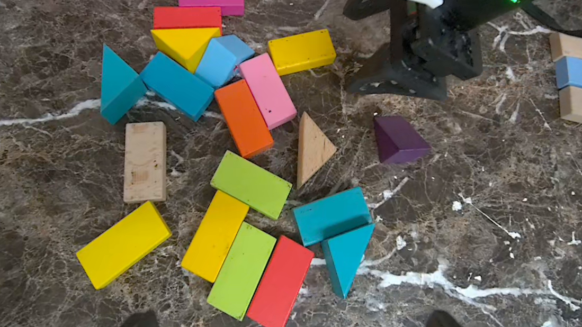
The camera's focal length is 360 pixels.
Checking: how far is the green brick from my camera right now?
267mm
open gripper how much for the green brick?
30mm
